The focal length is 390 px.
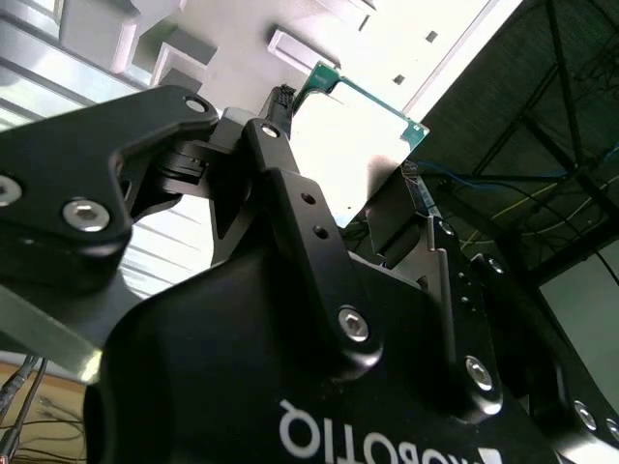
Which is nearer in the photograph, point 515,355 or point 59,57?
point 515,355

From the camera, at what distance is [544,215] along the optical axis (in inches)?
56.51

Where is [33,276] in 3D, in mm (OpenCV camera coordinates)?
(-43, 7, 60)

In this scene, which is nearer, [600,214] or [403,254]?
[403,254]

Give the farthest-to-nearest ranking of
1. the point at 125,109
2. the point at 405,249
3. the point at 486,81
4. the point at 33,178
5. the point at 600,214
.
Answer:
1. the point at 600,214
2. the point at 486,81
3. the point at 405,249
4. the point at 125,109
5. the point at 33,178

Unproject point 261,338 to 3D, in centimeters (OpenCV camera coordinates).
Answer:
(-0.8, 1.9, 6.7)

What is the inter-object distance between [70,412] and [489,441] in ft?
3.991

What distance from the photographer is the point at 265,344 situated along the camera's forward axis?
0.219 feet

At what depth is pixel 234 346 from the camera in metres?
0.064

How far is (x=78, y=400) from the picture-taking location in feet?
3.153

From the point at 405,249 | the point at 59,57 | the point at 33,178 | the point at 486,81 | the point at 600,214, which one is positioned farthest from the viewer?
the point at 600,214

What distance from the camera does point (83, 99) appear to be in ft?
1.060

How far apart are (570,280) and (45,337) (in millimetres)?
1391

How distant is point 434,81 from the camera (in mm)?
320

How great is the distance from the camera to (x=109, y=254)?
0.062 m

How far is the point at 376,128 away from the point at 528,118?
4.058 ft

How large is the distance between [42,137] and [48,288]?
1.15 inches

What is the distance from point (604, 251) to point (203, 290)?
136.5 centimetres

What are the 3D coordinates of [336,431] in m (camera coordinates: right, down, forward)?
(0.005, 0.032, 0.061)

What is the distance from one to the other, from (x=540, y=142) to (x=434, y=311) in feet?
4.459

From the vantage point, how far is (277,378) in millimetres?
63

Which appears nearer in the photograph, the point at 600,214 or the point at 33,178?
the point at 33,178

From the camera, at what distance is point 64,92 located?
0.321 m
